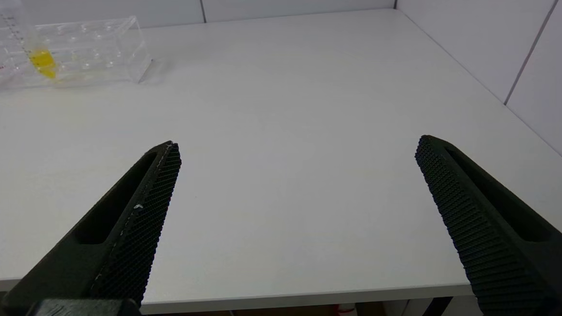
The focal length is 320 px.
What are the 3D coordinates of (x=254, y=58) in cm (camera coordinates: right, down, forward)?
(-4.6, -16.9, 53.5)

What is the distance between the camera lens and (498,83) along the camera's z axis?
401 millimetres

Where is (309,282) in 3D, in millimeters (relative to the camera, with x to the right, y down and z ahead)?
(22, 97, 244)

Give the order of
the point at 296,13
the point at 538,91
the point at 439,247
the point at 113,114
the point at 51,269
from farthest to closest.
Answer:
the point at 296,13
the point at 113,114
the point at 538,91
the point at 439,247
the point at 51,269

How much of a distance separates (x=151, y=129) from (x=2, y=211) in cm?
17.1

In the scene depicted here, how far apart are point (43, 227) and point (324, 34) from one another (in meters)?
0.527

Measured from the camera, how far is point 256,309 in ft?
0.816

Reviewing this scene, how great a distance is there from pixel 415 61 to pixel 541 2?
0.177 m

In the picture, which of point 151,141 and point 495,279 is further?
point 151,141

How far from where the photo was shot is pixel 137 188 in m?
0.093

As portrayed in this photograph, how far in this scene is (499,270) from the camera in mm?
77

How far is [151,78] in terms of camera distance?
50.3 centimetres

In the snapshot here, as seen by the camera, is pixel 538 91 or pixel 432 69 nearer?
pixel 538 91

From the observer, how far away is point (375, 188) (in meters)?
0.307

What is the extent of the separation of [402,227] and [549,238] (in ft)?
0.681

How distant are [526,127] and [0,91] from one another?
2.418 ft

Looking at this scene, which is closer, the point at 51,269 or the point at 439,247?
the point at 51,269

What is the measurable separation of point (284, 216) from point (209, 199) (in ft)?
0.258

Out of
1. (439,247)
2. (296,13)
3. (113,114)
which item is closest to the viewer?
(439,247)

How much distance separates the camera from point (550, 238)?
0.246 feet

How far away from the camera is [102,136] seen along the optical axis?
0.389 m

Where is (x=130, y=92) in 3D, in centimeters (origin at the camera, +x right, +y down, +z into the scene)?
(-22.9, -9.8, 46.9)

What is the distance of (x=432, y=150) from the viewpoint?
0.111 meters
